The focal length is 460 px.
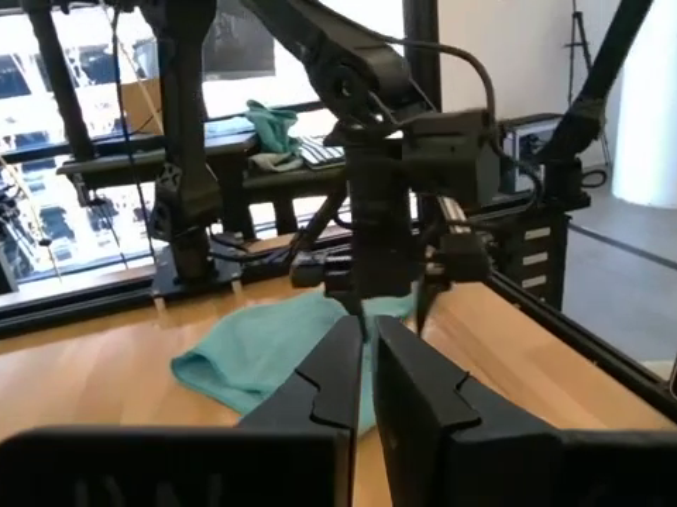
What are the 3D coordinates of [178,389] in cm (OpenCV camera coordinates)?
(-16.0, 13.6, 44.8)

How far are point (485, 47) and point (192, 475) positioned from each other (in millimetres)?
3486

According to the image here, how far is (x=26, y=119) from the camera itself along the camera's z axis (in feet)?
8.87

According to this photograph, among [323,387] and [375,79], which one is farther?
[375,79]

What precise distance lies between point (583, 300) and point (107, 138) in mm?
2017

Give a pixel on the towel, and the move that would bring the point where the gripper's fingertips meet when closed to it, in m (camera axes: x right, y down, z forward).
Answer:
(281, 351), offset (-0.064, 0.077, 0.340)

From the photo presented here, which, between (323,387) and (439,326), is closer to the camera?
(323,387)

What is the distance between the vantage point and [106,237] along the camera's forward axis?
117.81 inches

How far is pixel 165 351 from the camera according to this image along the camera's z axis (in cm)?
51.9

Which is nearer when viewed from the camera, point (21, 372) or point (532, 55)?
point (21, 372)

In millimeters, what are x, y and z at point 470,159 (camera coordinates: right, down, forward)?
(100, -71, 349)

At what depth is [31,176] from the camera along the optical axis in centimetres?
277.1

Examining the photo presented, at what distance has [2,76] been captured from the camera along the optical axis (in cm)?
260.6

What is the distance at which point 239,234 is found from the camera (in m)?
0.81

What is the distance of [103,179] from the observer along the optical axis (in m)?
1.04

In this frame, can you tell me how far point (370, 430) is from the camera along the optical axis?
37.0cm

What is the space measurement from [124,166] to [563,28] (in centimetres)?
317.8

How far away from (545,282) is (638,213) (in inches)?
108.37
